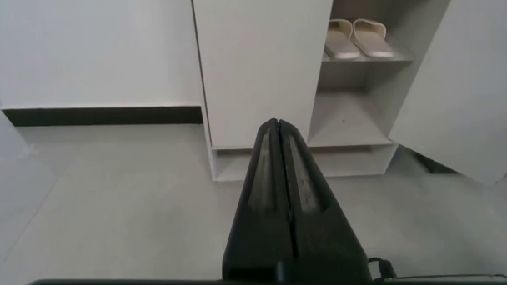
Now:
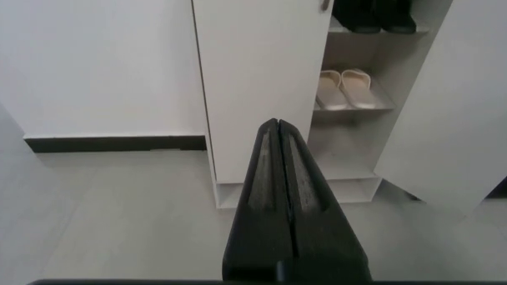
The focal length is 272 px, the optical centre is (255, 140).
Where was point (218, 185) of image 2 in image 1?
[214, 152]
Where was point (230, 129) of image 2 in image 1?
[227, 76]
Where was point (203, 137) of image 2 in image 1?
[198, 108]
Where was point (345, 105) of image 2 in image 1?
[358, 54]
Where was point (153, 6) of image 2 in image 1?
out of view
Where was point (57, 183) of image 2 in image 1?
[37, 157]
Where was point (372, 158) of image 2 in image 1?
[387, 122]
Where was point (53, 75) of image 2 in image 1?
[30, 32]
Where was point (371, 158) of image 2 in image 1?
[386, 123]
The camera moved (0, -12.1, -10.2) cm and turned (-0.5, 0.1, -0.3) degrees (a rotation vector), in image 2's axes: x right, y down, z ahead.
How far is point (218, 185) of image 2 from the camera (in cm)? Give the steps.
In image 1: (214, 152)
Lens distortion: small
With the camera's turn undone = (214, 152) rotated by (0.5, -0.1, 0.3) degrees = (213, 149)
Parallax in y = 149 - 185 = -36 px
Pixels from centre = 149 - 140 = 9 px
Depth = (focal length × move down - pixels from centre × move ahead) / parallax = (272 × (-12.1) - 9 × (-10.2)) / (-36) = (-3291.2 - (-91.8)) / (-36) = -3199.4 / (-36) = 88.9 cm
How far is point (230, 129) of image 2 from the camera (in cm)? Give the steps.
In image 1: (227, 76)
Lens distortion: small
With the camera's turn undone = (227, 76) rotated by (0.5, -0.1, 0.3) degrees = (227, 73)
Parallax in y = 73 - 129 = -56 px
Pixels from centre = 73 - 140 = -67 px
Depth = (focal length × move down - pixels from centre × move ahead) / parallax = (272 × (-12.1) - (-67) × (-10.2)) / (-56) = (-3291.2 - 683.4) / (-56) = -3974.6 / (-56) = 71.0 cm
